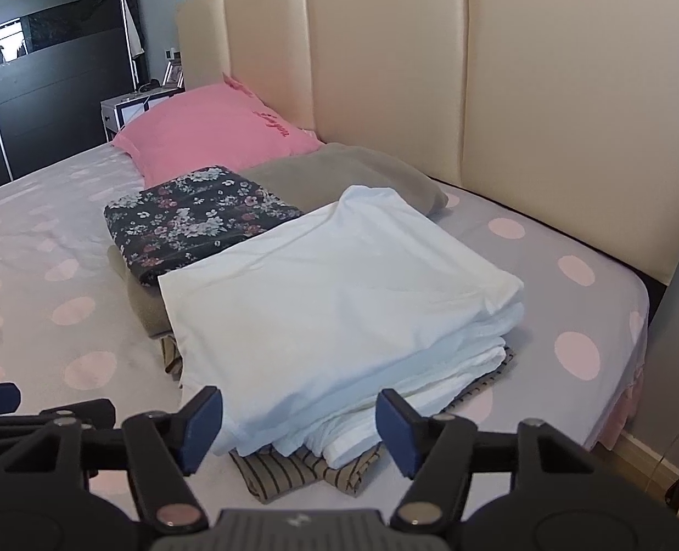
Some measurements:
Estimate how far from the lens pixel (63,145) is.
195.7 centimeters

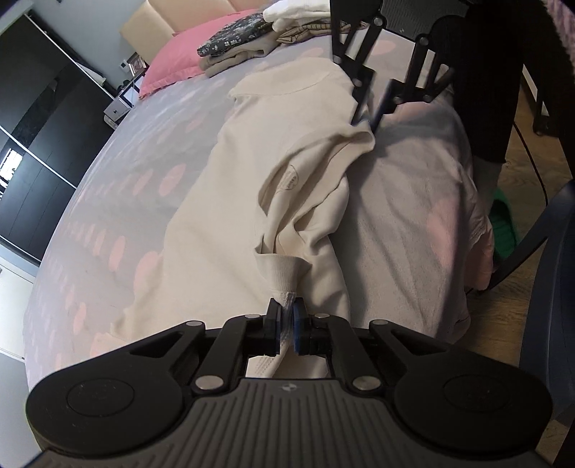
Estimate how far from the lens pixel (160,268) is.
31.4 centimeters

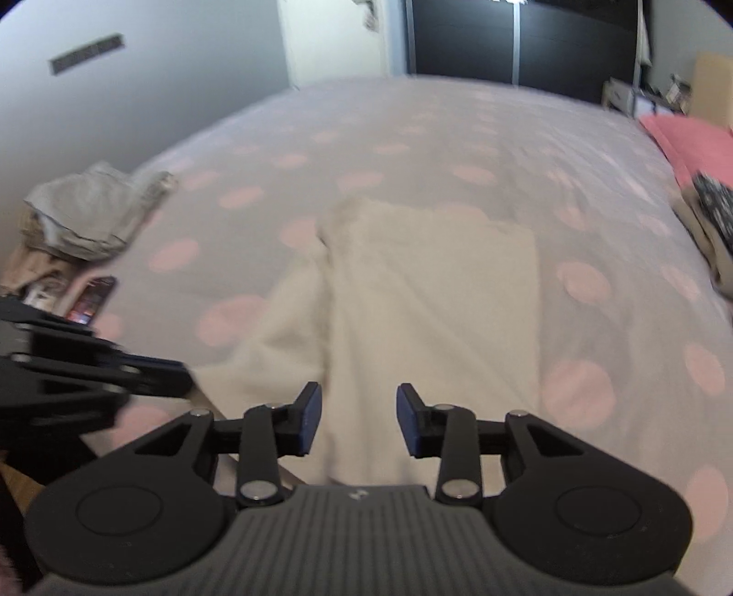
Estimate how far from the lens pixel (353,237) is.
37.8 centimeters

